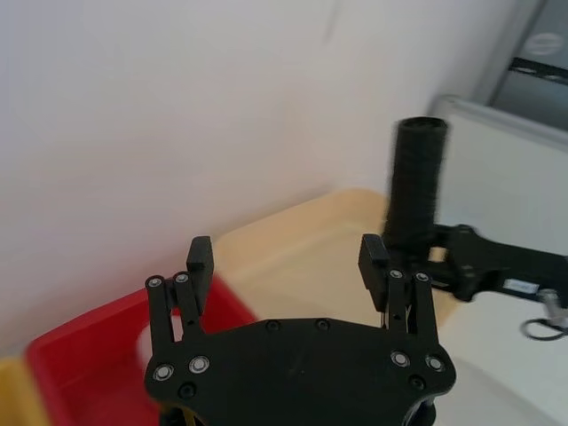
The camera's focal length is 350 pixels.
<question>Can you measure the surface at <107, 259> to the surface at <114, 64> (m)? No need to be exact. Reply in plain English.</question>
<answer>Looks like 0.20m.</answer>
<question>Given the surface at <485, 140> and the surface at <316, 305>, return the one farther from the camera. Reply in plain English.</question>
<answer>The more distant is the surface at <485, 140>.</answer>
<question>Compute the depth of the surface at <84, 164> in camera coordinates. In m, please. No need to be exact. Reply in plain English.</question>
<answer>The depth is 0.31m.</answer>
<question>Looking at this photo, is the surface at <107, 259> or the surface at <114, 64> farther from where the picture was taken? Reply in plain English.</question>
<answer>My answer is the surface at <107, 259>.</answer>
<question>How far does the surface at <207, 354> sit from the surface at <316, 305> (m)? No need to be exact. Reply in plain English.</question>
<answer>Approximately 0.40m.</answer>
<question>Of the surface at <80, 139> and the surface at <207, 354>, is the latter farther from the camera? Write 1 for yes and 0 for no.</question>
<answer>0</answer>
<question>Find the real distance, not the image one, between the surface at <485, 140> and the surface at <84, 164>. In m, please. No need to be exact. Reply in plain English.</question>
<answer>Looks like 0.72m.</answer>
